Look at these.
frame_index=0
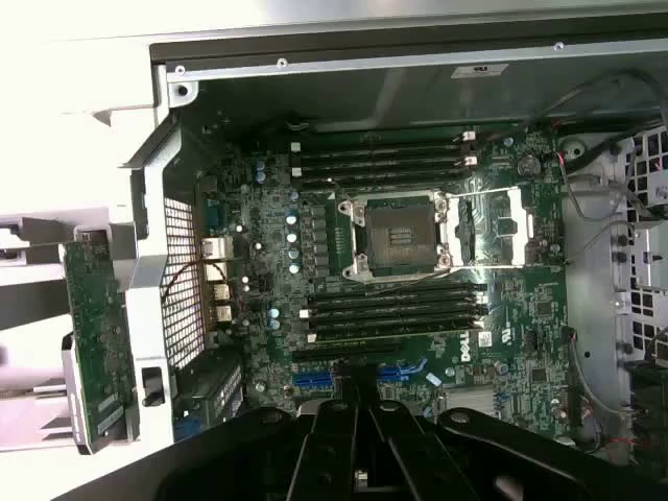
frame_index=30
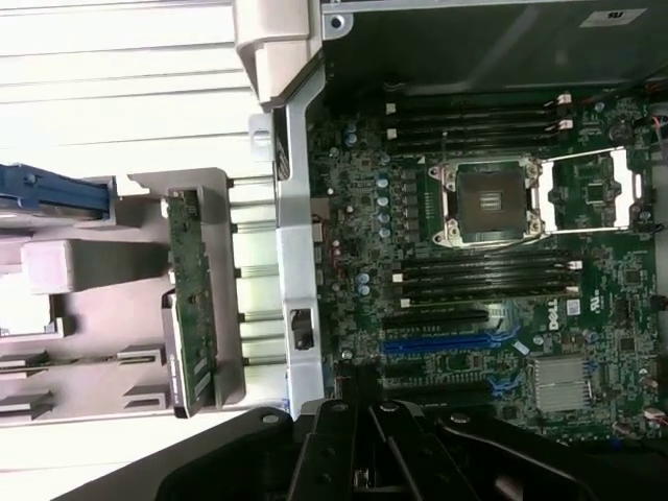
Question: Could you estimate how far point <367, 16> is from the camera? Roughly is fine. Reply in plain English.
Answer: Point <367, 16> sits about 20 centimetres away.

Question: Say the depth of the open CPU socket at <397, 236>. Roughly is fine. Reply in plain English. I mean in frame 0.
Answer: About 35 centimetres from the camera.

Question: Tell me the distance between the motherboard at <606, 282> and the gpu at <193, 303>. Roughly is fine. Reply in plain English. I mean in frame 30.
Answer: ~34 centimetres

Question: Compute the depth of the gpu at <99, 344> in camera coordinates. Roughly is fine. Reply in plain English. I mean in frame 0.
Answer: Roughly 31 centimetres from the viewpoint.

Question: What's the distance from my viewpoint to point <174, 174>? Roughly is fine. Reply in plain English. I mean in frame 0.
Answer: Its depth is about 24 centimetres.

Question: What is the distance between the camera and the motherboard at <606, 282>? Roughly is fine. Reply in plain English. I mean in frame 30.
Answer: The motherboard at <606, 282> sits about 35 centimetres away.

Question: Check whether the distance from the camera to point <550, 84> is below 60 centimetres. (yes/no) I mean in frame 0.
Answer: Yes.

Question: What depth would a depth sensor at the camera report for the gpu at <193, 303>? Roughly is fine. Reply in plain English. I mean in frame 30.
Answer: Looks like 30 centimetres.

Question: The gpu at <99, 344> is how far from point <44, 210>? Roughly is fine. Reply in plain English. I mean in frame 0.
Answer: Close to 15 centimetres.

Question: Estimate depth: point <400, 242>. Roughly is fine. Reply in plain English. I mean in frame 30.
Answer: Maybe 35 centimetres.

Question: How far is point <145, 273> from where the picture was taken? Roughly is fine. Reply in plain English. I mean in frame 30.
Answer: Roughly 33 centimetres.

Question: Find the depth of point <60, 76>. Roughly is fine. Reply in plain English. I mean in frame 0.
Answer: Estimated at 20 centimetres.

